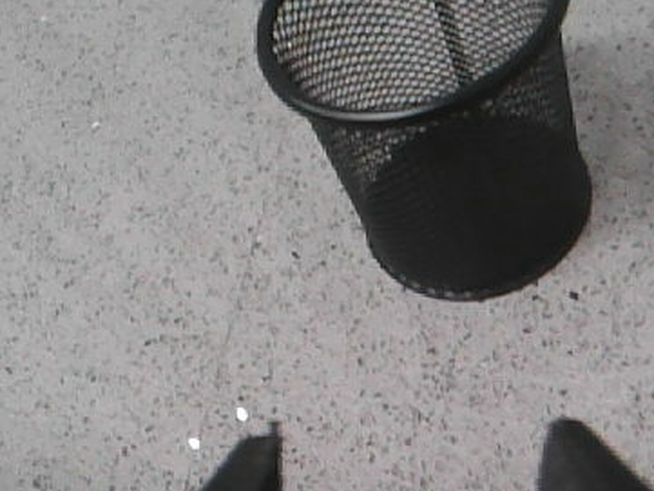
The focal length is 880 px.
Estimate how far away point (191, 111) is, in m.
0.386
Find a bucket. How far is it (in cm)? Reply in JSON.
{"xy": [442, 109], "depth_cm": 21.8}
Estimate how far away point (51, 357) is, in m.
0.329
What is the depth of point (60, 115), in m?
0.408
